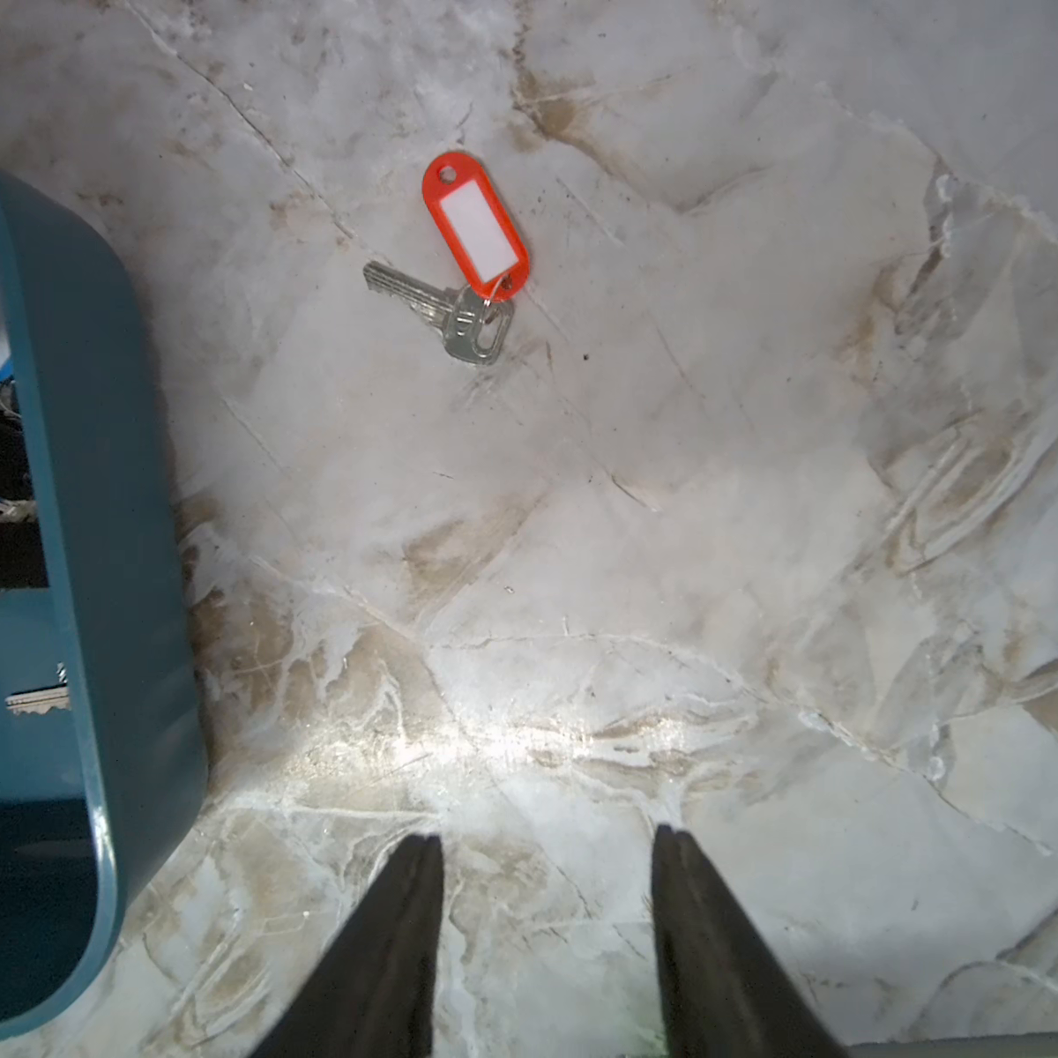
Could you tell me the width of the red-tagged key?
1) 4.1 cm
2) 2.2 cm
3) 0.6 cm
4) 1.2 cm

2

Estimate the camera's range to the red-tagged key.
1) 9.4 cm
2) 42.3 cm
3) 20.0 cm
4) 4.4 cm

3

